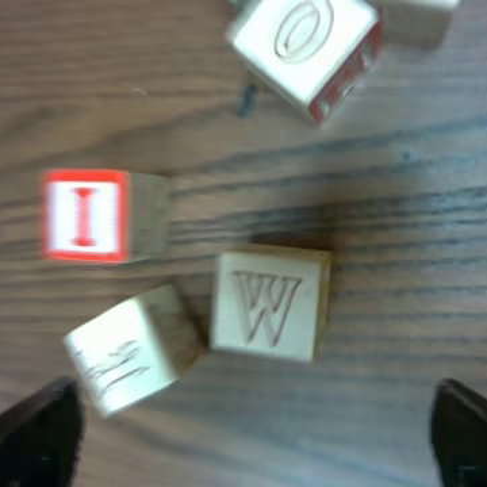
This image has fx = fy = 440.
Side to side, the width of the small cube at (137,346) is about 0.040 m.
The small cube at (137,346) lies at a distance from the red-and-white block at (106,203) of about 0.047 m.
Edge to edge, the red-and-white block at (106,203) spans 0.041 m.
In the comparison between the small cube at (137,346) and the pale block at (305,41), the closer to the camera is the pale block.
